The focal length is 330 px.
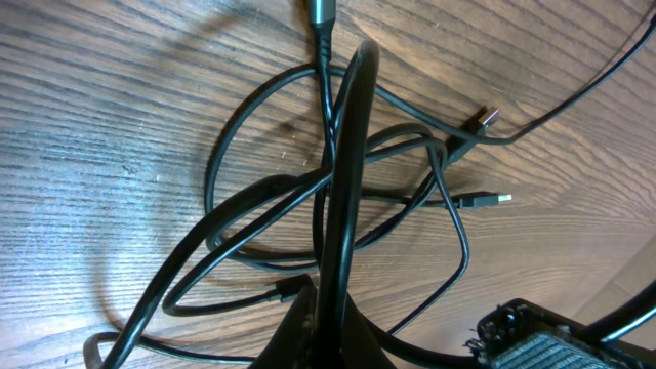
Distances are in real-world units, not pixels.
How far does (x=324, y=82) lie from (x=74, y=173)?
3.90 inches

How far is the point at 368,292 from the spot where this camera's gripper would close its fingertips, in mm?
179

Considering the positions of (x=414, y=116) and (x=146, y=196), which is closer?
(x=146, y=196)

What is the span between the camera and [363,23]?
0.135m

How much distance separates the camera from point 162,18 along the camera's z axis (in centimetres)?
10.5

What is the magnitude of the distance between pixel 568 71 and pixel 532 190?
112mm

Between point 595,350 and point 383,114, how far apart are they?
0.122 meters

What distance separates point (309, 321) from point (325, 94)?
0.096 meters

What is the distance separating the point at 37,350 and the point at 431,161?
214 millimetres

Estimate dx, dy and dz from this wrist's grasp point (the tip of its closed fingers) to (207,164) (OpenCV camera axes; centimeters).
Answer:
(-5.0, -4.2, 4.5)

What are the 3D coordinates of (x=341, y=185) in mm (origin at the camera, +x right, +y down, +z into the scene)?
(2, 0, 63)

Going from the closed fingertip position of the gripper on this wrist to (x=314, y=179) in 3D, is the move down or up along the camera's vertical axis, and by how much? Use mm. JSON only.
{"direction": "up", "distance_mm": 36}

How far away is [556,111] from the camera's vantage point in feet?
0.774

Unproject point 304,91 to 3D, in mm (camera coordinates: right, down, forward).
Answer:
(-10, -40, 141)

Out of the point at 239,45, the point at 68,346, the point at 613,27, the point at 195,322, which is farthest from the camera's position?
the point at 613,27

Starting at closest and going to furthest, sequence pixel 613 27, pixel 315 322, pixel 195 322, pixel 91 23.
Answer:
pixel 315 322 → pixel 91 23 → pixel 195 322 → pixel 613 27

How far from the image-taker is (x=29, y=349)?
0.152 metres

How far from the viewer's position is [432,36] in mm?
154

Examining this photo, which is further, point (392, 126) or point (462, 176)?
point (462, 176)

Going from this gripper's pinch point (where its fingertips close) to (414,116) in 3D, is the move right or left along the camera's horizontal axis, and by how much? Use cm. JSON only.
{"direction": "right", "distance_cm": 4.5}

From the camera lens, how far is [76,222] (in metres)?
0.129

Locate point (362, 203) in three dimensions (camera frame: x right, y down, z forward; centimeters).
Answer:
(2.0, 1.1, 19.9)

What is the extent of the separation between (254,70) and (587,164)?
335mm

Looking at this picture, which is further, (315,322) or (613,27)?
(613,27)

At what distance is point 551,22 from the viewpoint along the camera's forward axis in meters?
0.185

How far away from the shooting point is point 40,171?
113 millimetres

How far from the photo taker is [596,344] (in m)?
0.082
